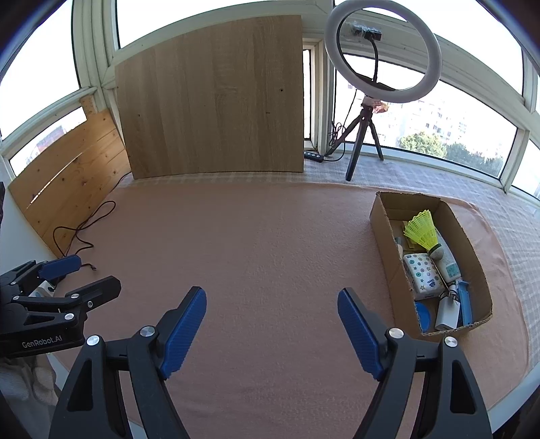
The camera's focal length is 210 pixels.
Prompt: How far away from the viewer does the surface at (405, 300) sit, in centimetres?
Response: The camera is 21.3 centimeters from the surface at (405, 300).

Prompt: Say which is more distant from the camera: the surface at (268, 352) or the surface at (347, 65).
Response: The surface at (347, 65).

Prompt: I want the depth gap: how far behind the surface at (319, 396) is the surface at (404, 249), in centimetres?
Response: That's about 12.5 centimeters.

